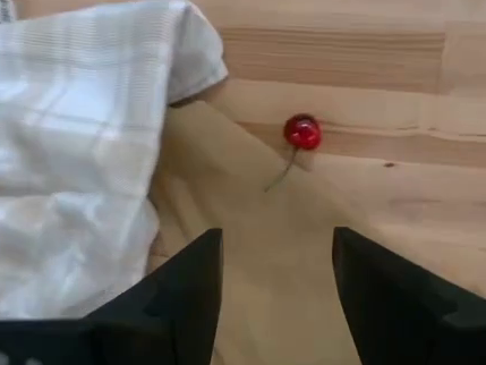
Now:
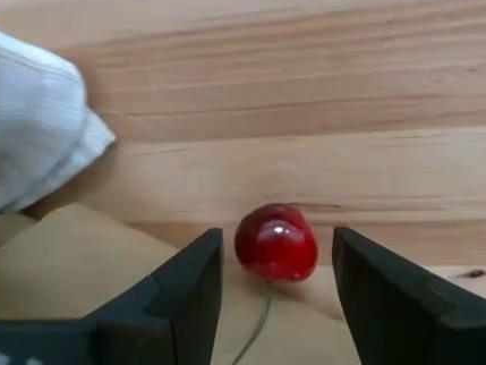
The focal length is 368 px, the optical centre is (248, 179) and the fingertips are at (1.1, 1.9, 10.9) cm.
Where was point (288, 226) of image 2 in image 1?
[310, 123]
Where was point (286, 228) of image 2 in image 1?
[309, 124]
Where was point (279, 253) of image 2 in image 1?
[304, 135]
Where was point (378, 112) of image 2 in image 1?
[352, 79]
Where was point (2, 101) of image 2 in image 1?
[199, 44]
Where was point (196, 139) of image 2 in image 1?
[268, 80]
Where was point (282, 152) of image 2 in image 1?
[307, 92]
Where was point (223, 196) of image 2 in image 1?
[277, 110]
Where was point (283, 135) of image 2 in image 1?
[309, 83]
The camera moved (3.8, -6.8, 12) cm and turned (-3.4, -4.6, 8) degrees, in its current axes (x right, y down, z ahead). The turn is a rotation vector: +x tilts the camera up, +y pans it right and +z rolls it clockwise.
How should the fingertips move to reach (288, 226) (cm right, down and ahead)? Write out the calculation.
Same point in image 1: (310, 123)
Lens distortion: small
With the camera's turn undone = (310, 123) rotated by (3.4, 4.6, -8) degrees = (331, 89)
Disparity in y = 89 - 226 = -137 px
Pixels from centre = 89 - 179 = -90 px
Depth = (focal length × move down - pixels from centre × move ahead) / disparity = (368 × (-6.8) - (-90) × 12) / (-137) = (-2502.4 - (-1080)) / (-137) = -1422.4 / (-137) = 10.4 cm
Right of the camera = (x - centre x) × depth / focal length = (288 - 248) × 10.4 / 368 = 1.1 cm
Down from the camera = (y - centre y) × depth / focal length = (226 - 179) × 10.4 / 368 = 1.3 cm
From the fingertips = (right, down, depth) - fingertips = (1.1, 1.3, 10.4) - (1.1, 1.9, 10.9) = (0.0, -0.6, -0.5) cm
Between the fingers? yes
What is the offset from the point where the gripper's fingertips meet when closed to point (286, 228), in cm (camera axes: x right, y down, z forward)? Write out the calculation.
Same point in image 1: (309, 124)
Lens distortion: small
With the camera's turn undone = (309, 124) rotated by (3.4, 4.6, -8) degrees = (331, 90)
Disparity in y = 90 - 228 = -138 px
Pixels from centre = 90 - 179 = -89 px
Depth = (focal length × move down - pixels from centre × move ahead) / disparity = (368 × (-6.8) - (-89) × 12) / (-138) = (-2502.4 - (-1068)) / (-138) = -1434.4 / (-138) = 10.4 cm
Right of the camera = (x - centre x) × depth / focal length = (286 - 248) × 10.4 / 368 = 1.1 cm
Down from the camera = (y - centre y) × depth / focal length = (228 - 179) × 10.4 / 368 = 1.4 cm
From the fingertips = (right, down, depth) - fingertips = (1.1, 1.4, 10.4) - (1.1, 1.9, 10.9) = (0.0, -0.5, -0.5) cm
Between the fingers? yes
